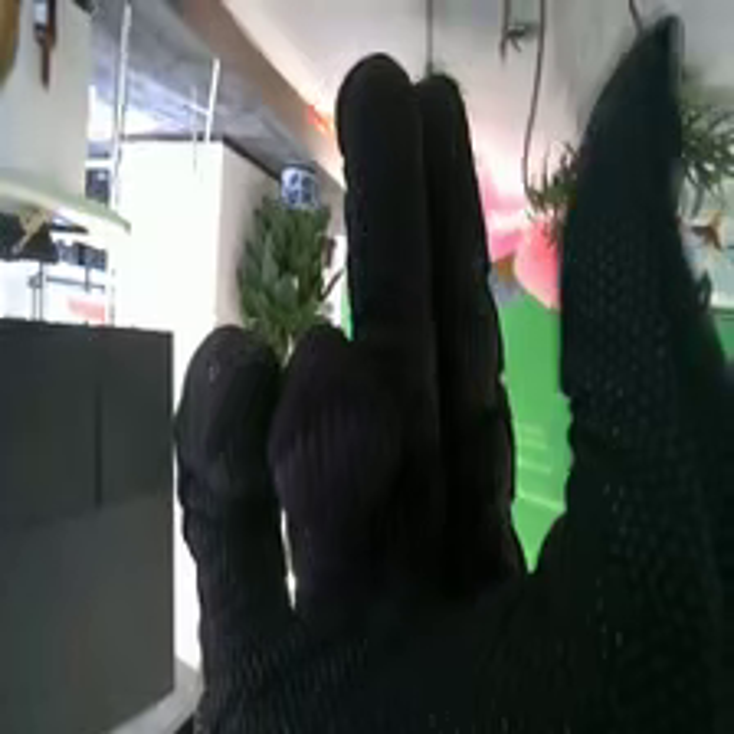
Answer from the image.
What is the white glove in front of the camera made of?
The glove-like hand in front of the camera is black, not white, and looks like ribbed, textured fabric.

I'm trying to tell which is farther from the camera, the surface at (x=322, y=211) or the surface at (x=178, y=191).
the surface at (x=322, y=211)

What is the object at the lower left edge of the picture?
A dark grey, box-like object

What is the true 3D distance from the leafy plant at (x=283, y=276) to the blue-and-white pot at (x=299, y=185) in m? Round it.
about 0.5 metres

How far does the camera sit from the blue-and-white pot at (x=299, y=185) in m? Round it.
about 3.1 metres

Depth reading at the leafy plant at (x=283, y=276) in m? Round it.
about 3.0 metres

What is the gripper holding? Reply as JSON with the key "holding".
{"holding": null}

